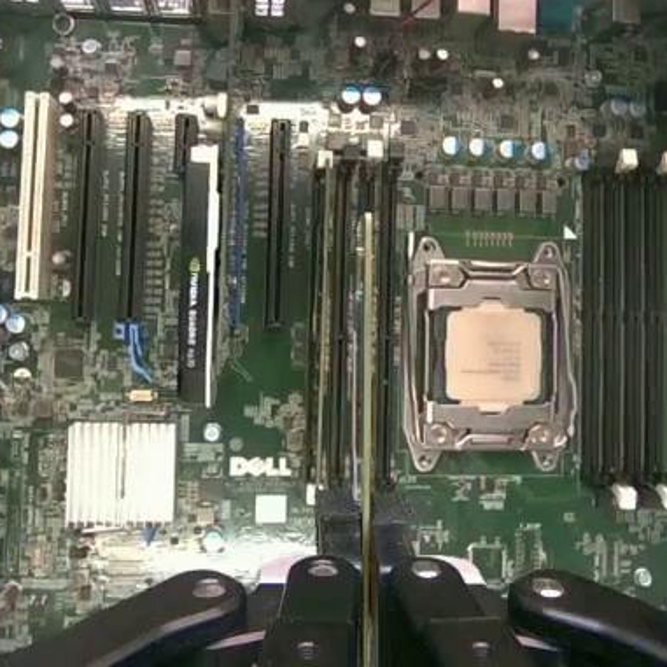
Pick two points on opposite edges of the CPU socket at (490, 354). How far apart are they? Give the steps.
Physical size ≈ 8.2 cm
Edges: (490, 263), (490, 450)
Apparent size = 450 − 263 = 187 px
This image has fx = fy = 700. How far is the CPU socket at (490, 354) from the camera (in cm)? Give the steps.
Depth = focal length × physical size ÷ apparent size = 700 × 8.2 ÷ 187 = 30.7 cm
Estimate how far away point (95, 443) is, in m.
0.284
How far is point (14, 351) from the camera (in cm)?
29.0
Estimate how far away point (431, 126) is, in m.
0.315
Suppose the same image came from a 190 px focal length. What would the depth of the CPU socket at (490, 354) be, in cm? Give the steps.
Depth = focal length × physical size ÷ apparent size = 190 × 8.2 ÷ 187 = 8.3 cm
